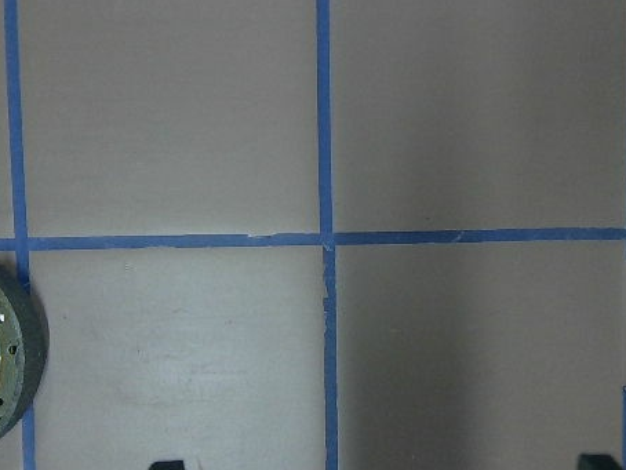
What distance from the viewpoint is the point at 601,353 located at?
1.663ft

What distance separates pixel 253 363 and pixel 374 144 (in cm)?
19.8

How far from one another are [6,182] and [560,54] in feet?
1.46

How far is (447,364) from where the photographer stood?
0.51 metres

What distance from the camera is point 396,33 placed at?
498mm

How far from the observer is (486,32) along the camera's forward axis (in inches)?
19.59

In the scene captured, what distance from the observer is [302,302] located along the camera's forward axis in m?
0.51

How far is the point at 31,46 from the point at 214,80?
5.64 inches

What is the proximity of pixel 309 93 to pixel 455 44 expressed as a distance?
0.394 feet

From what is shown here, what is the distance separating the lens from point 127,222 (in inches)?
19.87

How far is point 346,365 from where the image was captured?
20.00 inches

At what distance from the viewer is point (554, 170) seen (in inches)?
19.75

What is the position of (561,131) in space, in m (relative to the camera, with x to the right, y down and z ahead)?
(0.196, -0.081, 0.500)

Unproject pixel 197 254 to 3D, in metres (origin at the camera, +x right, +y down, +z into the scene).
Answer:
(-0.090, 0.015, 0.505)

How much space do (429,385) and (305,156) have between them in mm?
207

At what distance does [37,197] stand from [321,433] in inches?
11.45

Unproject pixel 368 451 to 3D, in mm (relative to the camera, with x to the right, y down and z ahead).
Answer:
(45, 174, 511)

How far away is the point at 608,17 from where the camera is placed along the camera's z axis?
1.629ft
